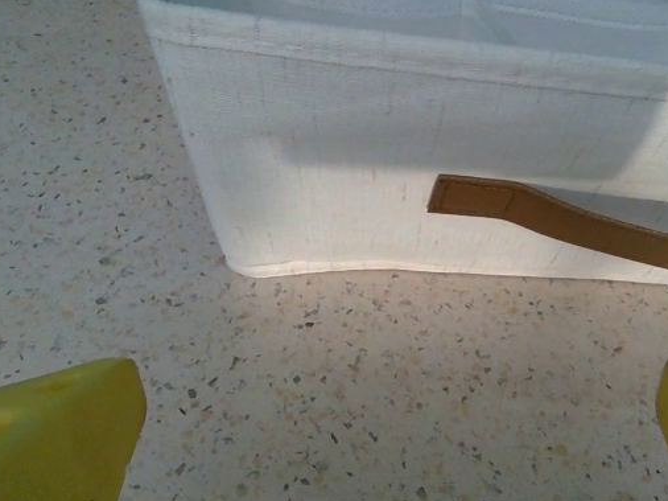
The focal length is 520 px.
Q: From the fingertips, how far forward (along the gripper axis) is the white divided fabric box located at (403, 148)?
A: 6.6 cm
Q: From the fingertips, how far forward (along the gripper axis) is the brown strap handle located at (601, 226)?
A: 6.6 cm
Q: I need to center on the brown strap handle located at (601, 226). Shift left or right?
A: right
